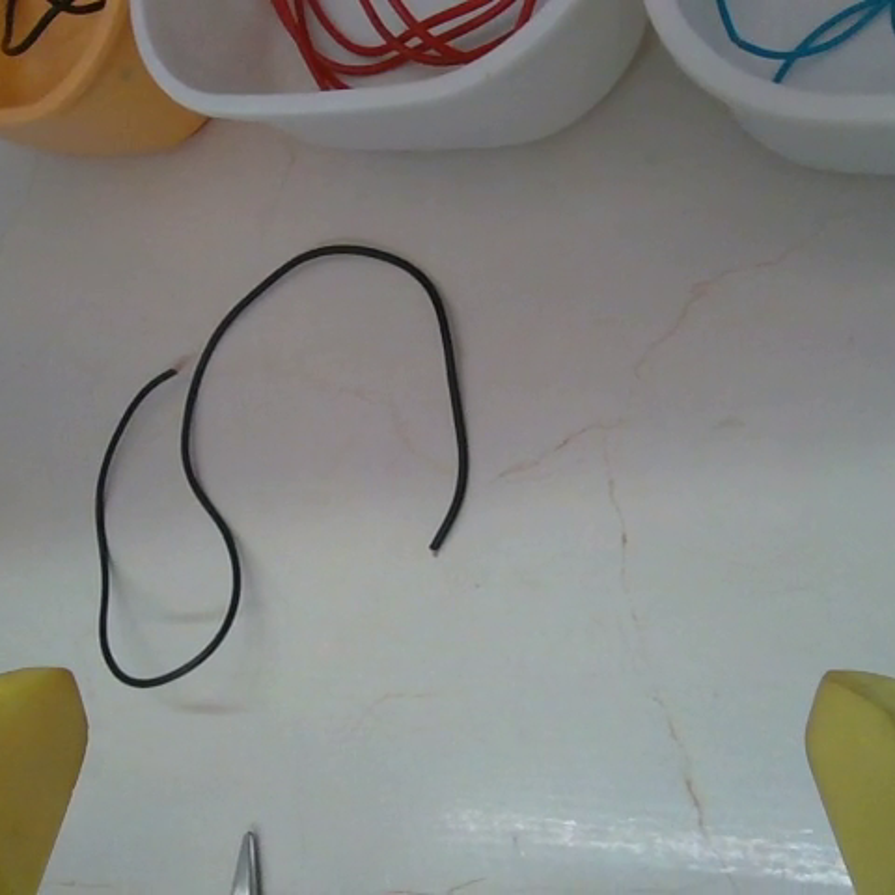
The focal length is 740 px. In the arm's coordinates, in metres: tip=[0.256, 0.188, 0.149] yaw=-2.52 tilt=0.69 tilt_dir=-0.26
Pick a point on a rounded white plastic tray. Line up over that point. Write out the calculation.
Rounded white plastic tray: pixel (222, 56)
Spot straight below the gripper: (662, 584)
Gap right in the picture ≈ -0.142 m
Gap up in the picture ≈ 0.178 m
Picture right, in the arm's axes = (cos(yaw), sin(yaw)) = (cos(-2.52), sin(-2.52)) = (-0.813, -0.582)
Picture up, in the arm's axes = (-sin(yaw), cos(yaw)) = (0.582, -0.813)
Move = gap right × picture right + gap up × picture up = -0.142 × (-0.813, -0.582) + 0.178 × (0.582, -0.813) = (0.219, -0.062) m
Goal = tip + move = (0.256, 0.188) + (0.219, -0.062) = (0.475, 0.126) m
Length of the move = √(0.219² + (-0.062)²) = 0.228 m
Lined up before moving (within 0.02 m)? 0.228 ≥ 0.02, so no
